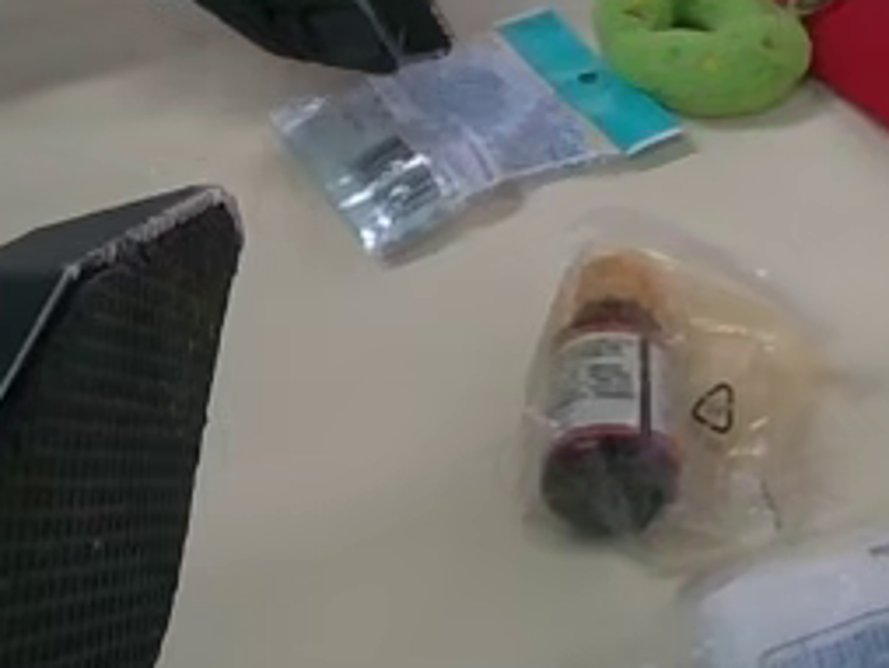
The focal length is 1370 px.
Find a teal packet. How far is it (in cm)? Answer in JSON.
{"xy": [516, 106], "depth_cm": 37.7}
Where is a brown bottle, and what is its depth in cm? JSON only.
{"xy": [607, 386], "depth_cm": 26.8}
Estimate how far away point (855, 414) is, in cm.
28.4
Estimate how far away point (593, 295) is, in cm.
29.7
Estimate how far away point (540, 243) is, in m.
0.334
